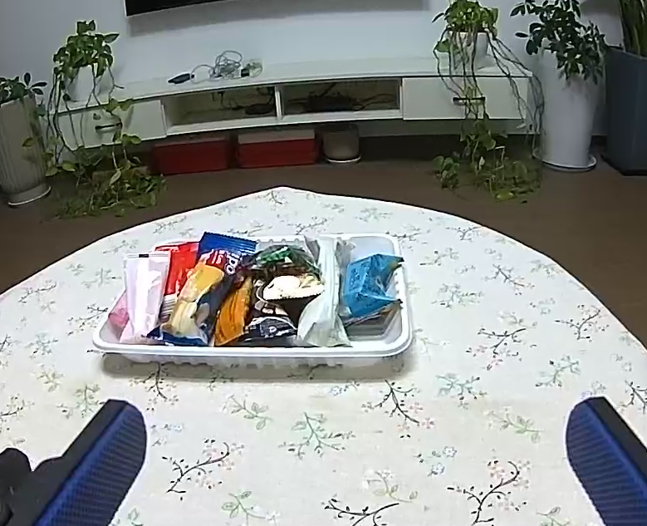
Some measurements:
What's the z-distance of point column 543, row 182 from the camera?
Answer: 195.3 centimetres.
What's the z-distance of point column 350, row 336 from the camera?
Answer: 44.6 centimetres.
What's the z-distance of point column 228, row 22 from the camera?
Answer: 209.7 centimetres.
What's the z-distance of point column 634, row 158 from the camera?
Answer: 191.6 centimetres.
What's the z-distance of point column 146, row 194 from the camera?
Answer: 207.2 centimetres.
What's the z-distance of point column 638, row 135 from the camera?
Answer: 185.4 centimetres.
